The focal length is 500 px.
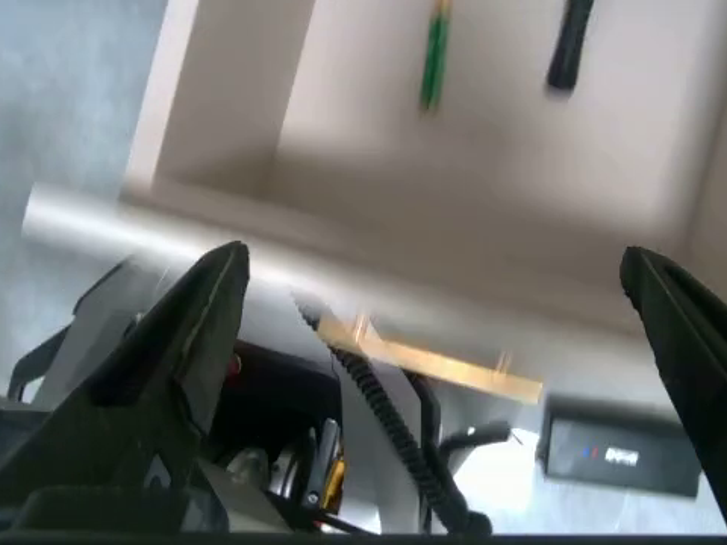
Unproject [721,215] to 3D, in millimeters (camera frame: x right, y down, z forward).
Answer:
(239, -38, 310)

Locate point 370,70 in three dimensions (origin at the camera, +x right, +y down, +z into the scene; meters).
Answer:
(0.006, -0.169, 0.412)

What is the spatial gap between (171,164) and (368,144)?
0.168 metres

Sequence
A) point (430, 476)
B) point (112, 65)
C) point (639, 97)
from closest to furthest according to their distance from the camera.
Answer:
1. point (639, 97)
2. point (430, 476)
3. point (112, 65)

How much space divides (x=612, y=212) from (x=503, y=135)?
10.5 centimetres

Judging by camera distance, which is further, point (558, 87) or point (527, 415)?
point (527, 415)

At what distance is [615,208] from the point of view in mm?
371

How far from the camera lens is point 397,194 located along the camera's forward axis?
16.02 inches

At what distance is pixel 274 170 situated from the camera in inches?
16.83

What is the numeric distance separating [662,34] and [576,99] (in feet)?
0.276

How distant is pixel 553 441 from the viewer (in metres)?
0.725

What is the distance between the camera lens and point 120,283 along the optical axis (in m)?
0.608

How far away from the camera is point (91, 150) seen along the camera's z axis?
951 millimetres

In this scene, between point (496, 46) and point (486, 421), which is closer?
point (496, 46)

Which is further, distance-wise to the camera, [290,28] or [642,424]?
[642,424]

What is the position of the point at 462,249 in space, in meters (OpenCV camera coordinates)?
(0.080, -0.019, 0.395)

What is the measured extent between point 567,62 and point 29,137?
0.999 meters

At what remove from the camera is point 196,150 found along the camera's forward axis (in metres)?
0.318

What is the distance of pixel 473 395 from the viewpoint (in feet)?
2.517

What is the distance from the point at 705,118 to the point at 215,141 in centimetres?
36.2

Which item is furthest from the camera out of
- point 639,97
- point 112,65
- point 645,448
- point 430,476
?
point 112,65

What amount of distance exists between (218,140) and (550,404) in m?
0.617

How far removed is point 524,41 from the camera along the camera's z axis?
0.393 m
